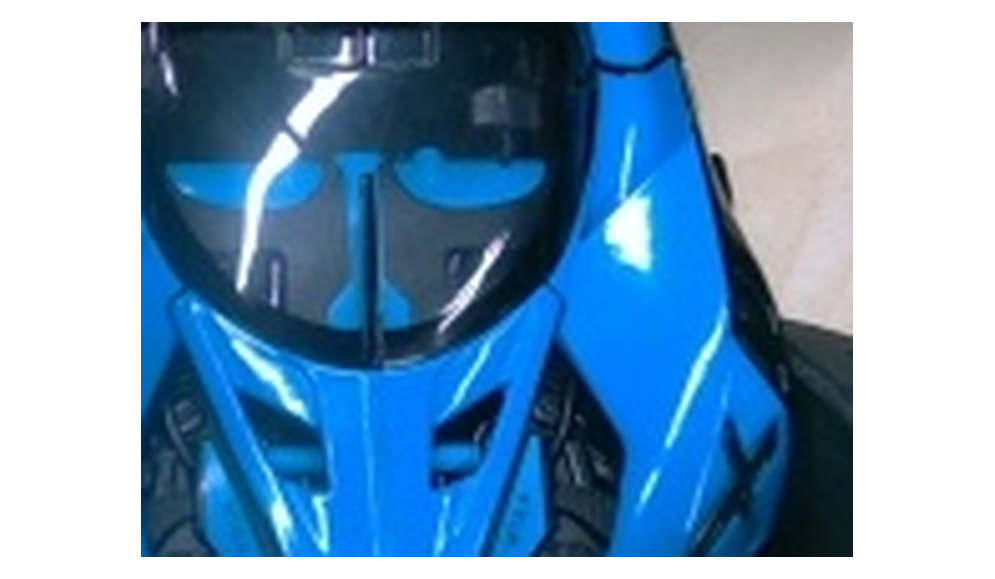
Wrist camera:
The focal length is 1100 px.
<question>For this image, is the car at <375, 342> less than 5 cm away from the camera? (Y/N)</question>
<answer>N</answer>
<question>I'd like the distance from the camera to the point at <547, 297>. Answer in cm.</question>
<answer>~8.5 cm</answer>
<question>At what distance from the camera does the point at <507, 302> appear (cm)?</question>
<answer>~8.4 cm</answer>
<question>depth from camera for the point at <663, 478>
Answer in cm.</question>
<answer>~8.1 cm</answer>
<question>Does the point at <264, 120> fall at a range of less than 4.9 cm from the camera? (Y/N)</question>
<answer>N</answer>
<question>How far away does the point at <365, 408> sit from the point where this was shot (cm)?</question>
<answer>~7.8 cm</answer>
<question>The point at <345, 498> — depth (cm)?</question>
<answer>~7.5 cm</answer>
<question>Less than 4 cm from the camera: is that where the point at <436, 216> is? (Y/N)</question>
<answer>N</answer>
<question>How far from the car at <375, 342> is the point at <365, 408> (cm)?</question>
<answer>~0.5 cm</answer>
